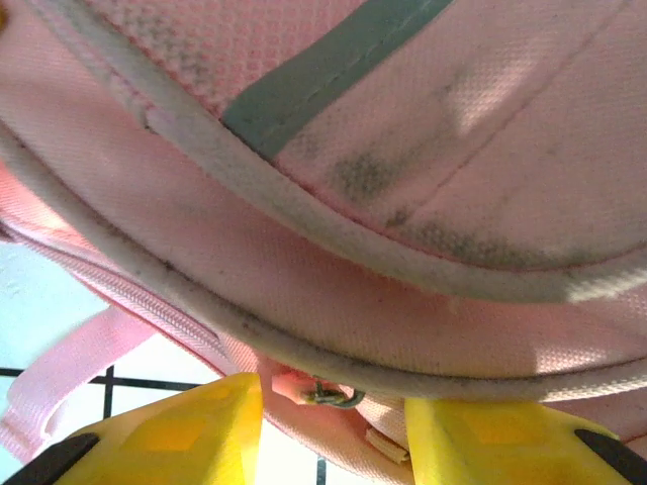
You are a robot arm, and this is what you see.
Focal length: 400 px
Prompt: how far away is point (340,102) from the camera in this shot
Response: 2.6 inches

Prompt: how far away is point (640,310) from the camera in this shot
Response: 2.7 inches

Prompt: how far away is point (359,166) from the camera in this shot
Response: 2.6 inches

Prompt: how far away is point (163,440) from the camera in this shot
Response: 2.8 inches

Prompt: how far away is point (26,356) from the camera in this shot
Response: 7.4 inches

